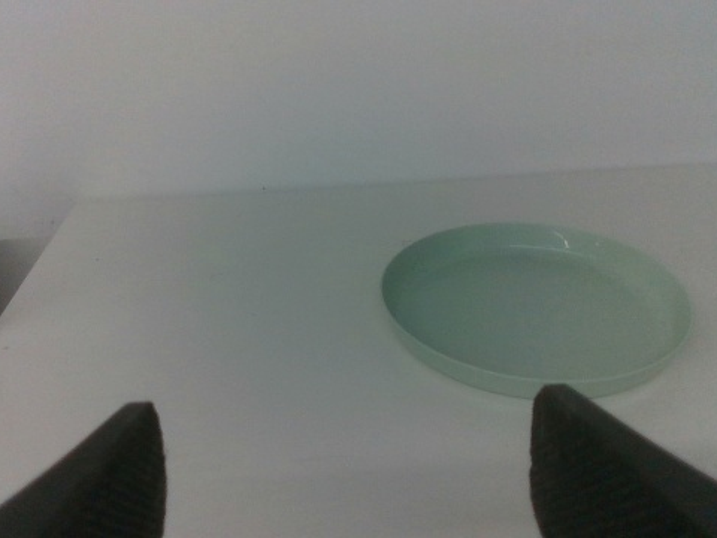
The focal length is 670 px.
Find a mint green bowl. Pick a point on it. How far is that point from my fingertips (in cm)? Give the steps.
Where the fingertips would meet: pixel (358, 434), depth ≈ 11.9 cm
Mint green bowl: pixel (531, 305), depth ≈ 43.6 cm
Ahead = object depth - fingertip depth = 43.6 - 11.9 = 31.7 cm
Right of the fingertips ≈ 12.1 cm
Down from the fingertips ≈ -0.7 cm
Straight-line distance = √(ahead² + right² + down²) = √(31.7² + 12.1² + (-0.7)²) = 33.9 cm
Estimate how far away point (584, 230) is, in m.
0.486
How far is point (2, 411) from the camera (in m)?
0.373
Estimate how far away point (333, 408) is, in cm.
36.3
